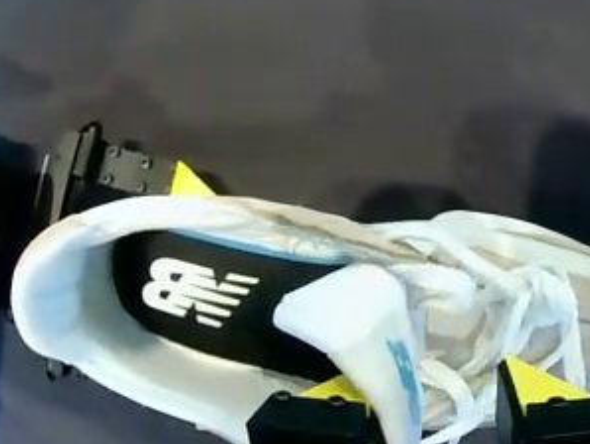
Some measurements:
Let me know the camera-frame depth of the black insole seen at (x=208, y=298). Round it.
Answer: Approx. 0.19 metres
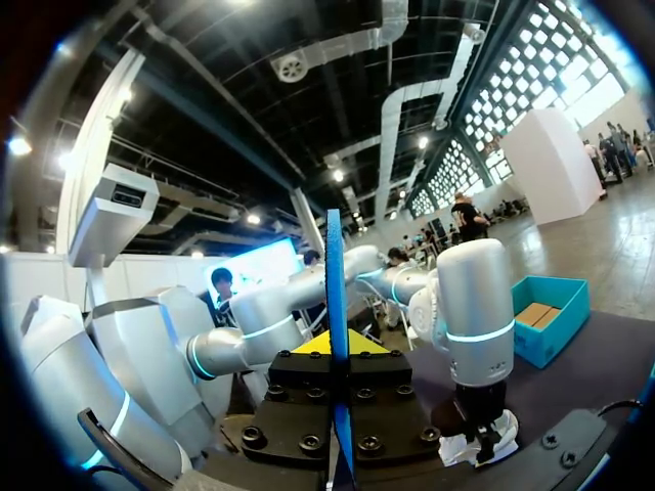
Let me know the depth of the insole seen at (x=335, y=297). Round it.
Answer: Approx. 0.09 metres
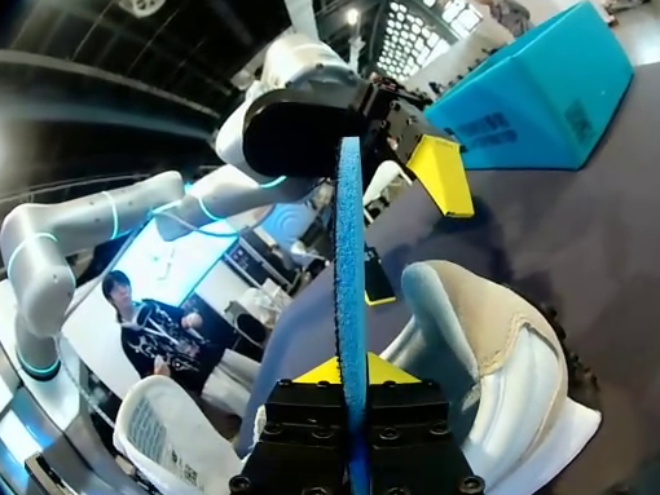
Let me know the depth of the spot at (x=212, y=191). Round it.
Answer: Approx. 0.47 metres
